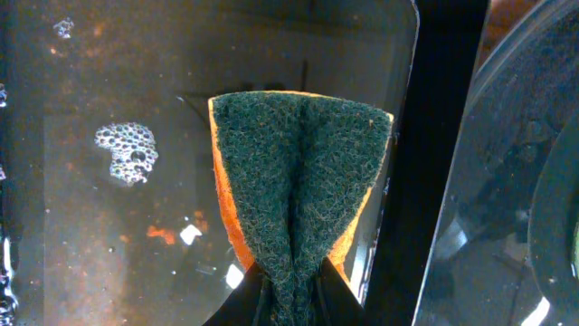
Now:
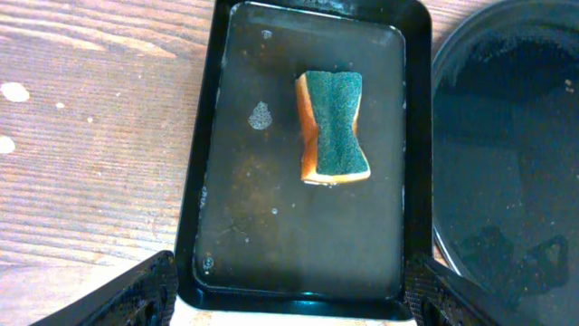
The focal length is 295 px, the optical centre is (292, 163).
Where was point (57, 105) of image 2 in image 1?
out of view
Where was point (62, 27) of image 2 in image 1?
out of view
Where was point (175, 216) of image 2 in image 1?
out of view
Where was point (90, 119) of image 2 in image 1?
out of view
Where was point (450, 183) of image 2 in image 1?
[442, 294]
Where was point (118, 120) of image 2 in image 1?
out of view
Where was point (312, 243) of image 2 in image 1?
out of view
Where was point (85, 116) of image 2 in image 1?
out of view
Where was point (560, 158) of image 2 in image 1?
out of view
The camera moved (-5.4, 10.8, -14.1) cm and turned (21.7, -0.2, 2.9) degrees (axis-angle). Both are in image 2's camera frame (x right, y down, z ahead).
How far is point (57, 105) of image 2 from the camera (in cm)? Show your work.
Same point in image 1: out of view, so can't triangulate
Depth ≈ 24.0 cm
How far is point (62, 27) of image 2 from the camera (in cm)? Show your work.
Same point in image 1: out of view, so can't triangulate
Depth ≈ 25.2 cm
